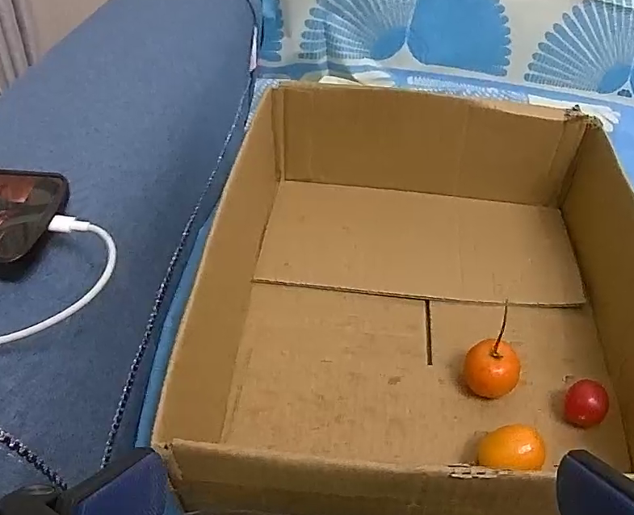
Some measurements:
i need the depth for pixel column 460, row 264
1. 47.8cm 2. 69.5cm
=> 1
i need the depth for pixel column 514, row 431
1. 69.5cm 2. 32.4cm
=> 2
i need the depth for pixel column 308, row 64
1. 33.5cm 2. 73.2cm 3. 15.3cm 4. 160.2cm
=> 2
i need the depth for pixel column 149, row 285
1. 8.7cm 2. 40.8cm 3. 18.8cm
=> 2
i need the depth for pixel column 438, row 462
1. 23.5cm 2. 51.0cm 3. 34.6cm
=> 3
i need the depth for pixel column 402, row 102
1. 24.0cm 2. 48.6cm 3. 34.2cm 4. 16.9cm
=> 2
